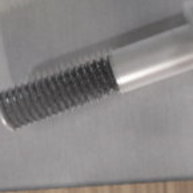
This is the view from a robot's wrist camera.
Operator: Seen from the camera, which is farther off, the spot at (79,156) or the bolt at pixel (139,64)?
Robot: spot at (79,156)
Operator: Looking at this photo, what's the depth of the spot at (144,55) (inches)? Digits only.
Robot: 7.7
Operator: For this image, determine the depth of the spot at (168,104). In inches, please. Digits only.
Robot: 8.7
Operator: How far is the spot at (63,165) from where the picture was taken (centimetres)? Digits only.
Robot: 22.5
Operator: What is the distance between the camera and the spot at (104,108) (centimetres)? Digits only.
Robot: 22.4
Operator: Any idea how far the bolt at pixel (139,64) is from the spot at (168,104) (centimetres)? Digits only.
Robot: 3.6
